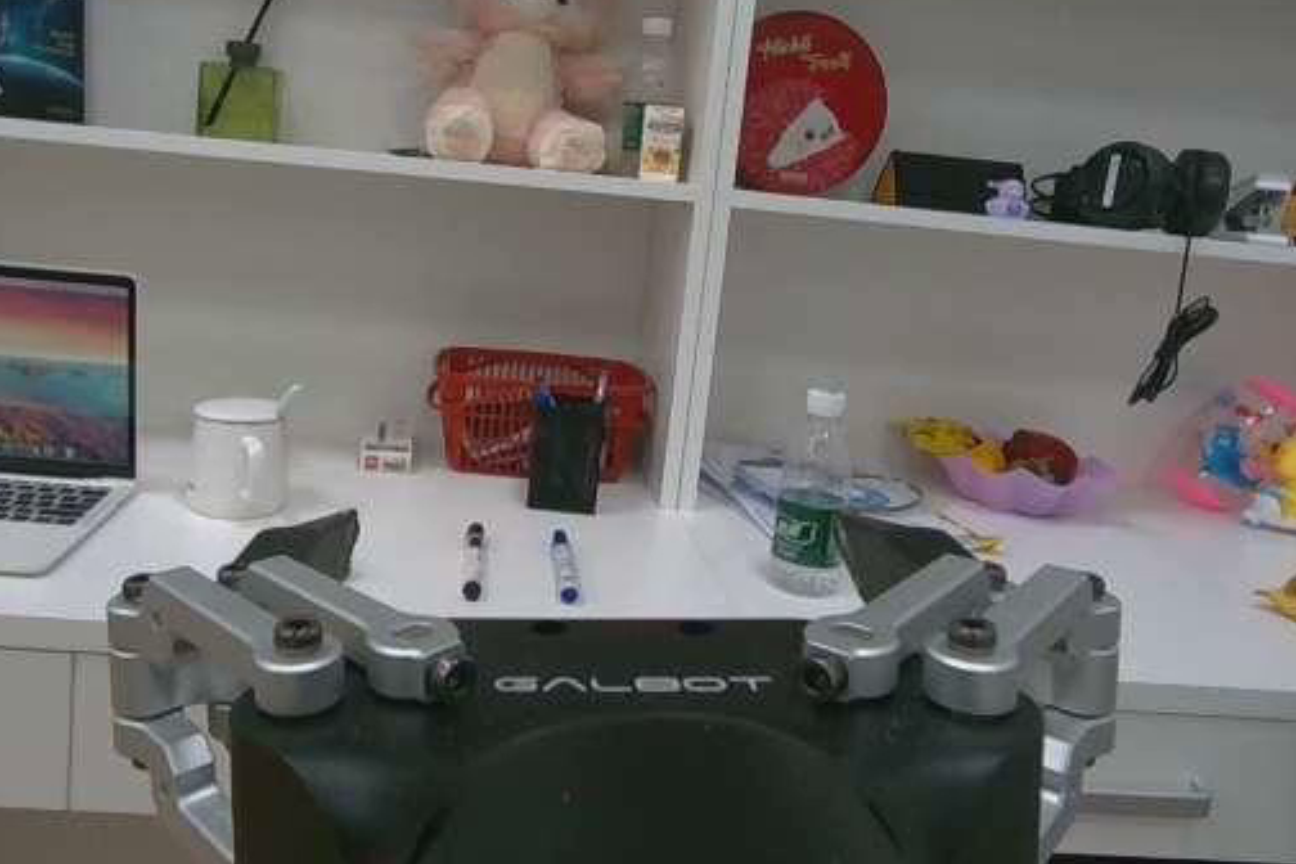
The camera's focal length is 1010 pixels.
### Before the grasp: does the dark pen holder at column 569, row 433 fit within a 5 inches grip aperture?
yes

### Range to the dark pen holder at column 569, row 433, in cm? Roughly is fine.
102 centimeters.

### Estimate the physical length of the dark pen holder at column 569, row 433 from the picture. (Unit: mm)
around 116 millimeters

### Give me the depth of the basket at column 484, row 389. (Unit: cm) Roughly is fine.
I'd estimate 111 centimeters.

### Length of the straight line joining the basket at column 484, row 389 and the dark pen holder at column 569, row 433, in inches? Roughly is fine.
5 inches or so.

